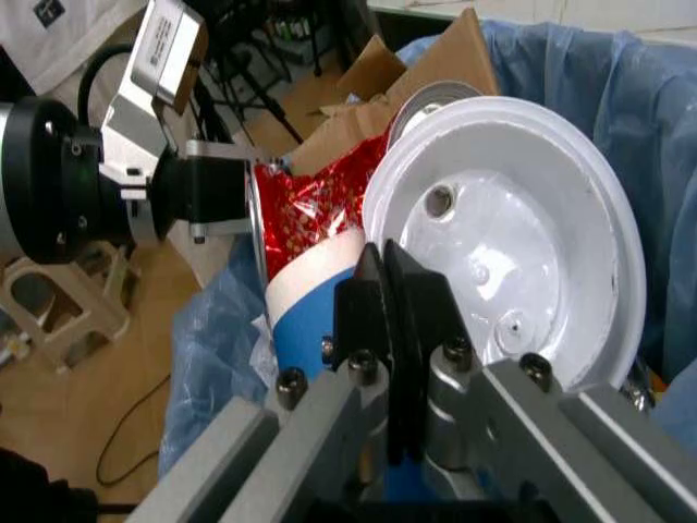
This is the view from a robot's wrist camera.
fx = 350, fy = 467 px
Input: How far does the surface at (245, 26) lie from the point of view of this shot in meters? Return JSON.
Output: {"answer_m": 2.62}
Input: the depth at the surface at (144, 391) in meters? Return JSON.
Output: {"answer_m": 1.51}
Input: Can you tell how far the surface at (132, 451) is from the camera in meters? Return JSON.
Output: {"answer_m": 1.37}
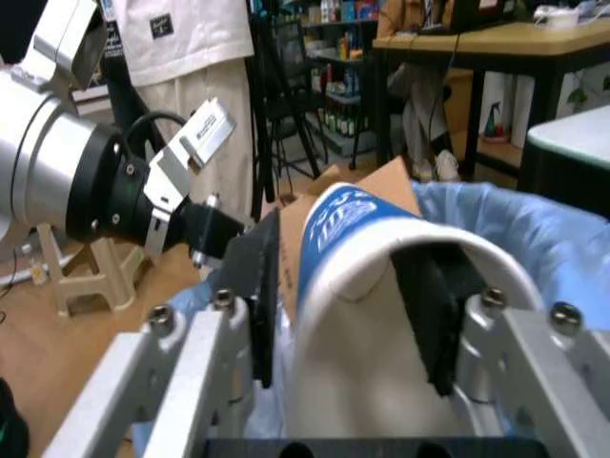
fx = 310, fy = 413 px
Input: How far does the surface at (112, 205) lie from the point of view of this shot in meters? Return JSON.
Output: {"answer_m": 0.26}
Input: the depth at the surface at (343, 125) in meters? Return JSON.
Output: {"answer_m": 2.67}
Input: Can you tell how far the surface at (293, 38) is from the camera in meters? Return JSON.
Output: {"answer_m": 2.79}
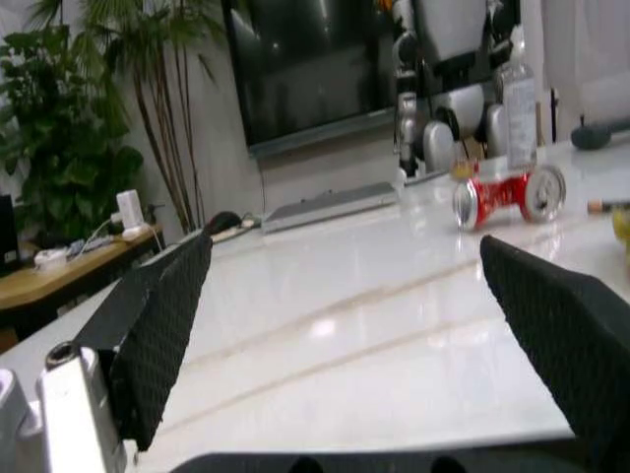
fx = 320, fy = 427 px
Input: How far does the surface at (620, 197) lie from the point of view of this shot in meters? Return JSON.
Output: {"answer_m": 0.42}
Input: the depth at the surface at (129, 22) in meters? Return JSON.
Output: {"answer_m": 2.12}
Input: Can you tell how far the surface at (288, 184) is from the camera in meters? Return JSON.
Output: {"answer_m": 2.59}
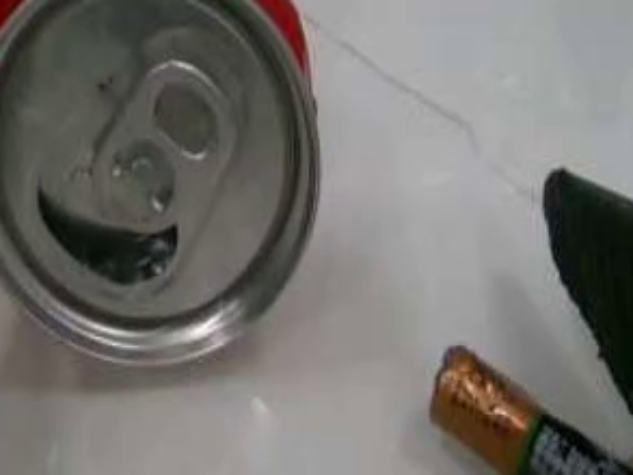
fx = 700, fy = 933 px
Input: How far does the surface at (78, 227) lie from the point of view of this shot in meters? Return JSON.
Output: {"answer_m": 0.11}
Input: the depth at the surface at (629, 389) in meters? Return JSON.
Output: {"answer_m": 0.11}
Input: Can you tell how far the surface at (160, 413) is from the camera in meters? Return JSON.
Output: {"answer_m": 0.12}
